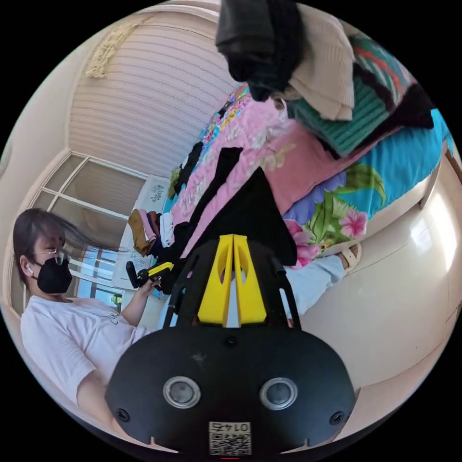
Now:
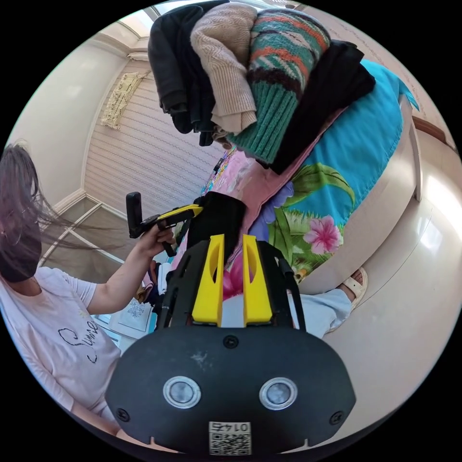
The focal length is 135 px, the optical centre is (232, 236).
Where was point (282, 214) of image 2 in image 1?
[331, 198]
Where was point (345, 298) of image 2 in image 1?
[340, 265]
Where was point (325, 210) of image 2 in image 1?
[363, 206]
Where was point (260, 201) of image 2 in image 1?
[313, 181]
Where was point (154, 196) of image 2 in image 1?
[147, 140]
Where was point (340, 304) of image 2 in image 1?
[336, 270]
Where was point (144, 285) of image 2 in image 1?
[147, 239]
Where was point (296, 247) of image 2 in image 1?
[330, 226]
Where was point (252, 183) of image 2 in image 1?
[300, 154]
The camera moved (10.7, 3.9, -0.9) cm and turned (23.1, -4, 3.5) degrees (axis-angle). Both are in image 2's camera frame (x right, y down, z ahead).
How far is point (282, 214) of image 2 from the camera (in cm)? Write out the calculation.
In image 1: (331, 198)
Lens distortion: too large to triangulate
Estimated depth: about 20.9 cm
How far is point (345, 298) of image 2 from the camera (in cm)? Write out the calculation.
In image 1: (340, 265)
Lens distortion: too large to triangulate
Estimated depth: about 39.4 cm
